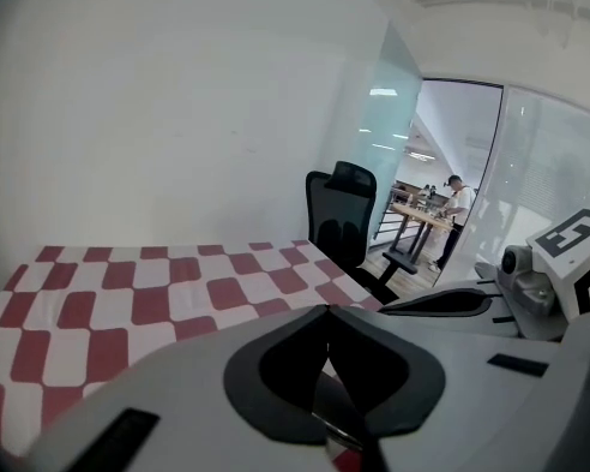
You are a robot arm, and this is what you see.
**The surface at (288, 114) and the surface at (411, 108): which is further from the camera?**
The surface at (411, 108).

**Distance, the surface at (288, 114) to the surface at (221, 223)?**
75.0 centimetres.

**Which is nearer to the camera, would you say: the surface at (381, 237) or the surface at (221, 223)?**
The surface at (221, 223).

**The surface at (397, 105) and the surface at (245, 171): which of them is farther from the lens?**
The surface at (397, 105).

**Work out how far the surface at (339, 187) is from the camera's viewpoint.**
101.5 centimetres.

